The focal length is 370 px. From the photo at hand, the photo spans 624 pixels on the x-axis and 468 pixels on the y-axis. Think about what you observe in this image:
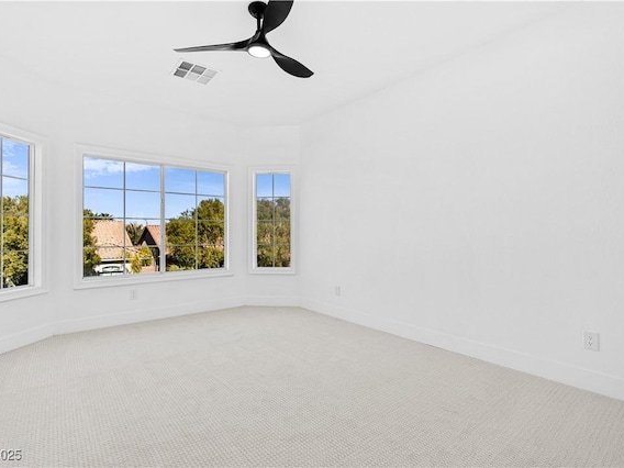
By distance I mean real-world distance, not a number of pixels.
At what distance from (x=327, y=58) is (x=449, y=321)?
8.99ft

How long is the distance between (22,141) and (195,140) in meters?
1.95

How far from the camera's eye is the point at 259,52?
9.12 feet

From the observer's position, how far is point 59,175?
4.09 meters

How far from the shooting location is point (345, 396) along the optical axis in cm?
257

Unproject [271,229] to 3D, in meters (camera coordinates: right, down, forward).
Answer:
(-0.61, -0.08, 5.67)

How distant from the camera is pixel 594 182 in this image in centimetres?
264

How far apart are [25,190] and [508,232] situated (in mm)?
4696

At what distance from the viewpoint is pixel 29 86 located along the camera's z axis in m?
3.73

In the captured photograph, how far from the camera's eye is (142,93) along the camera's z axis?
14.1 ft

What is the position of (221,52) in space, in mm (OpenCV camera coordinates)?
(-816, -1637, 3345)

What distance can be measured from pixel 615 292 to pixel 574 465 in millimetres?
1312

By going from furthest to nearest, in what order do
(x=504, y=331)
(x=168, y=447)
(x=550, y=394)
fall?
(x=504, y=331) → (x=550, y=394) → (x=168, y=447)

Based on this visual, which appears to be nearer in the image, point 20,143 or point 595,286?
point 595,286

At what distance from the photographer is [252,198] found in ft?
18.5

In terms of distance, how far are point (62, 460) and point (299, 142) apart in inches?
182

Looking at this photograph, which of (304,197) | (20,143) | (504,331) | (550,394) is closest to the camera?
(550,394)

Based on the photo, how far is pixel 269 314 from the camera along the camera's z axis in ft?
16.4

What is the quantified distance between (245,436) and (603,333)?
8.24ft

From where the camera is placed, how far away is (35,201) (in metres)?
3.92

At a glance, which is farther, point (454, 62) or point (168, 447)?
point (454, 62)

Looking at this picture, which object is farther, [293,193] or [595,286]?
[293,193]

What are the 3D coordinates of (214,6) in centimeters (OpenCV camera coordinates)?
(-70, -165, 269)
